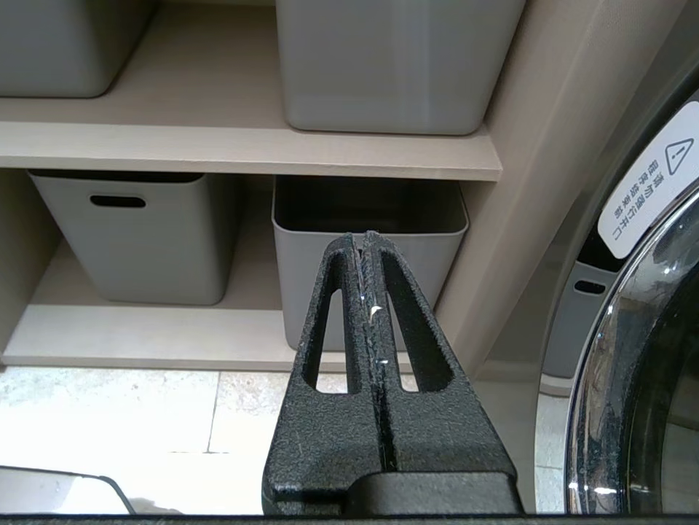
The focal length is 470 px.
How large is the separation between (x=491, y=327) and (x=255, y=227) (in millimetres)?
550

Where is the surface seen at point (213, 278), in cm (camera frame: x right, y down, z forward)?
(-23.5, 2.9, 80.3)

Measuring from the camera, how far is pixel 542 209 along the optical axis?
0.492 m

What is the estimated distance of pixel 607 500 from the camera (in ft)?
1.118

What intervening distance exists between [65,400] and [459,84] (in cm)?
76.0

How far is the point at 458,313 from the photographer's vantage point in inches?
26.02

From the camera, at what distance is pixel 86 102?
55.6 centimetres

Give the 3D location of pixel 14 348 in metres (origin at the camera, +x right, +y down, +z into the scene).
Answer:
(-0.566, 0.145, 0.760)

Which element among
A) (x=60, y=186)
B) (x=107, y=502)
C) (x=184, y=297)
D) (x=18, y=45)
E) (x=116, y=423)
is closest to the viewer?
(x=107, y=502)

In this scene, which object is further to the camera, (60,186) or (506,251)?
(60,186)

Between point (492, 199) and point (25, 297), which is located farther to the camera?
point (25, 297)

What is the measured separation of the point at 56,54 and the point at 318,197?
478 mm

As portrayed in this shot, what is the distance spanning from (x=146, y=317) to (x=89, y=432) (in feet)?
0.681

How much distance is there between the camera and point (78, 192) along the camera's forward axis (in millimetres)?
633

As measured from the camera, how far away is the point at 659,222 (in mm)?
288

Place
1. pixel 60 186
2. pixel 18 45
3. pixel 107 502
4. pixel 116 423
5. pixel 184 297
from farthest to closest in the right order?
pixel 184 297 > pixel 116 423 > pixel 60 186 > pixel 18 45 > pixel 107 502

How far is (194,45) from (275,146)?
27.3cm

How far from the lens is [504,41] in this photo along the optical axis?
47.3cm

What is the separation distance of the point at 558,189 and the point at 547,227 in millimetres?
47

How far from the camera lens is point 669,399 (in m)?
0.303

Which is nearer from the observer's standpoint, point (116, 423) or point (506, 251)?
point (506, 251)

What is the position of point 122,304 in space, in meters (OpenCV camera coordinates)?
(-0.416, 0.077, 0.840)

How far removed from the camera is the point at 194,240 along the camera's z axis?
0.720m
